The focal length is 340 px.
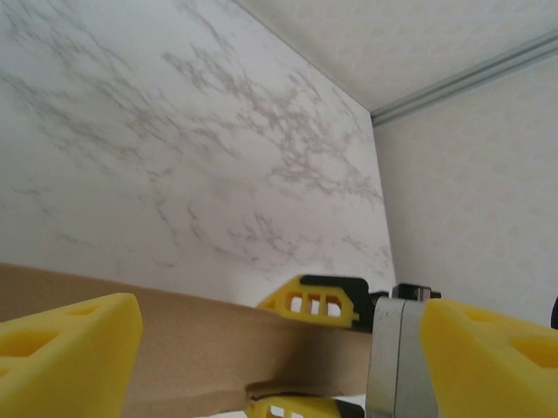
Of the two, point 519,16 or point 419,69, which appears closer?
point 519,16

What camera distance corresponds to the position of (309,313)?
0.194 meters

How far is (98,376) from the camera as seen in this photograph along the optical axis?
0.249ft

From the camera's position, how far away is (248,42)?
52.1 centimetres

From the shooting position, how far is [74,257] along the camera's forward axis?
0.271 m

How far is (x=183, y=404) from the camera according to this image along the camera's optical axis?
5.63 inches

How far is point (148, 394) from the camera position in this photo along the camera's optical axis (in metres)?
0.129

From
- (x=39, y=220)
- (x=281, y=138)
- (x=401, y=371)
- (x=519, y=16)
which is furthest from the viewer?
(x=519, y=16)

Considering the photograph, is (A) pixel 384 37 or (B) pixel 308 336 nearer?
(B) pixel 308 336

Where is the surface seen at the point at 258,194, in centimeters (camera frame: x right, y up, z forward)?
(-2.6, 1.7, 45.5)

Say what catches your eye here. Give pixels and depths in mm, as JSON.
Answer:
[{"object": "wall", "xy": [470, 192], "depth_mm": 714}, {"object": "box", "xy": [218, 344], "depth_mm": 157}]

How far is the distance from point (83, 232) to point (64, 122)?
0.097m

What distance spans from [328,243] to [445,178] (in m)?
0.372

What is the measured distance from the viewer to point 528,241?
24.76 inches

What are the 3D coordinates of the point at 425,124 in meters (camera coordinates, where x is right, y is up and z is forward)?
(0.353, 0.197, 0.809)

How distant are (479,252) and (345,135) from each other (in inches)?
14.09

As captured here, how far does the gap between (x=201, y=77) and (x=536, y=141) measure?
63.6 cm

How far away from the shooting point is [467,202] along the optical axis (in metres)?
0.713
